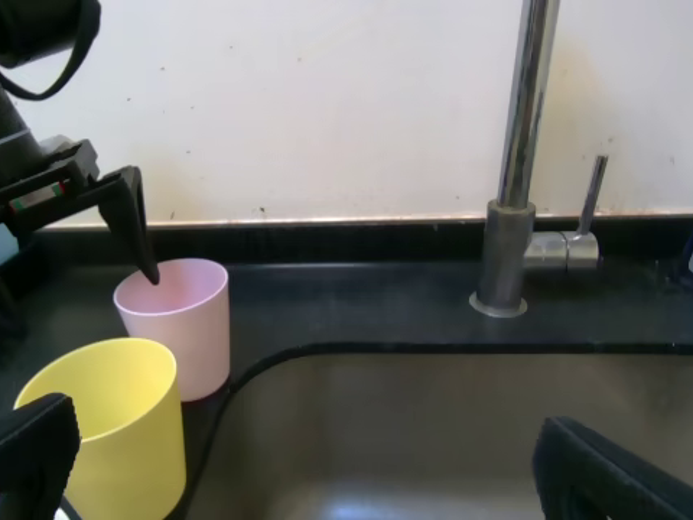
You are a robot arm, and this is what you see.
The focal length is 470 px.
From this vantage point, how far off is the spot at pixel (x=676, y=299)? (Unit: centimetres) 42.9 cm
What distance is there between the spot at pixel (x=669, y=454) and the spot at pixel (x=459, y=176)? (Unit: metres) 0.284 m
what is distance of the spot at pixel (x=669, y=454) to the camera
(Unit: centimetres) 30.7 cm
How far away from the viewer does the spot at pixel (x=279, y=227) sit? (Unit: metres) 0.481 m
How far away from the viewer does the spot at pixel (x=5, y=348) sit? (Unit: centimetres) 37.5 cm
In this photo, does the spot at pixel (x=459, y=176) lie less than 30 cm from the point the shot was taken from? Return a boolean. false
